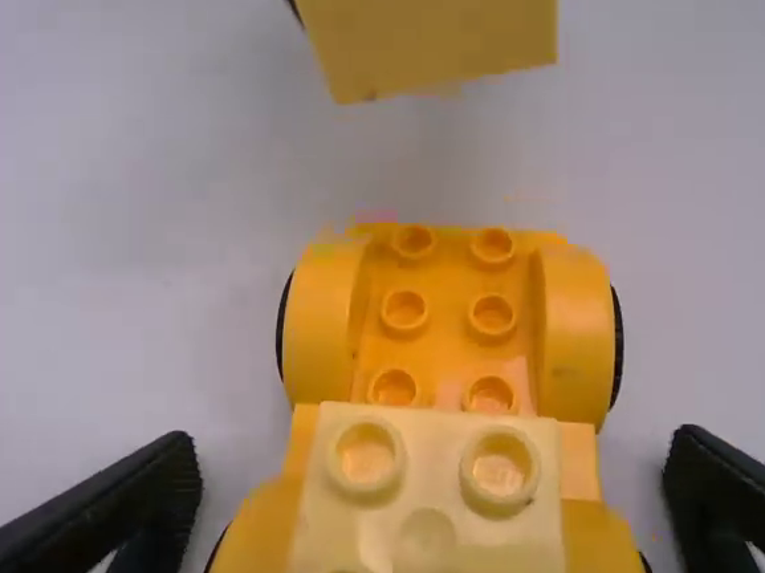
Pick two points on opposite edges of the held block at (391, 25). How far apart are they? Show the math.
True span: about 3.7 cm
Edge pixels: (301, 25), (557, 25)
Span in pixels = 557 - 301 = 256 px
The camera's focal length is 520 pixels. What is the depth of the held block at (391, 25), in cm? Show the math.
Depth = focal length * true span / span in pixels = 520 * 3.7 / 256 = 7.5 cm
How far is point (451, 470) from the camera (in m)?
0.066
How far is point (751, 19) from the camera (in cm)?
19.7
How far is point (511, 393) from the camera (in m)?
0.088
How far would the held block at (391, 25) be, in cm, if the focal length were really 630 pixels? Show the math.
Depth = focal length * true span / span in pixels = 630 * 3.7 / 256 = 9.1 cm
